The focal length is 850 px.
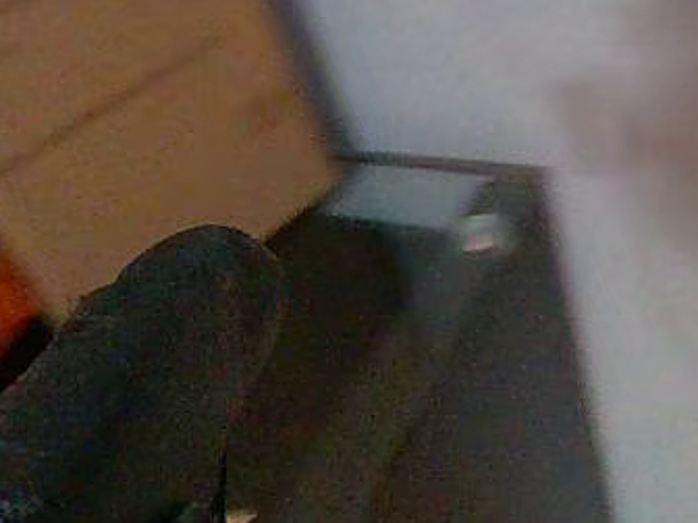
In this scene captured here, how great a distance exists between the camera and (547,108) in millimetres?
467

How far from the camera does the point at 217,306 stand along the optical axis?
0.283 feet

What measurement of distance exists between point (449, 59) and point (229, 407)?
41.2 centimetres

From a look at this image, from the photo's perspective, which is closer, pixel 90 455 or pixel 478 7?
pixel 90 455

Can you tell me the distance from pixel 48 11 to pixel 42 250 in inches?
4.34

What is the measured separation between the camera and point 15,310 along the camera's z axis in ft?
1.55

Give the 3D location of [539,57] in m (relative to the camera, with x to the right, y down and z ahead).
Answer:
(0.103, -0.111, 0.445)

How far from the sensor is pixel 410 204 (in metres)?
0.51

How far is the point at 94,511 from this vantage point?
6.7cm

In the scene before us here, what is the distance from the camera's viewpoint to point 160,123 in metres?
0.43

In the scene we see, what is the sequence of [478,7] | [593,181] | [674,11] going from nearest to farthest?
[674,11], [478,7], [593,181]

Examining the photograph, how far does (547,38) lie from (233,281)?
1.251 ft

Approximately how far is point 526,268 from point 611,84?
0.12m

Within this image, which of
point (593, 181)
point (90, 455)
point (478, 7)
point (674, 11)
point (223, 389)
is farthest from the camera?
point (593, 181)

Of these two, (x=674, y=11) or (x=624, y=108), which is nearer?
(x=674, y=11)

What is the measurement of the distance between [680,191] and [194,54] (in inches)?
10.88

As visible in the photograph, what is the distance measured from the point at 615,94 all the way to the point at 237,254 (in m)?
0.39

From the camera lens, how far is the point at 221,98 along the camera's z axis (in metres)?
0.45

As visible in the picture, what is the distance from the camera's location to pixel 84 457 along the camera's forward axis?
66mm

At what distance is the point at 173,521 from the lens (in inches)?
3.02

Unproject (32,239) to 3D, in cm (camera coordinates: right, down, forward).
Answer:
(-14.4, -1.1, 41.2)

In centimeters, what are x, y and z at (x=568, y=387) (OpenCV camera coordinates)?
(15.7, 9.0, 59.7)

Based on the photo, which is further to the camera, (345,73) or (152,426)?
(345,73)
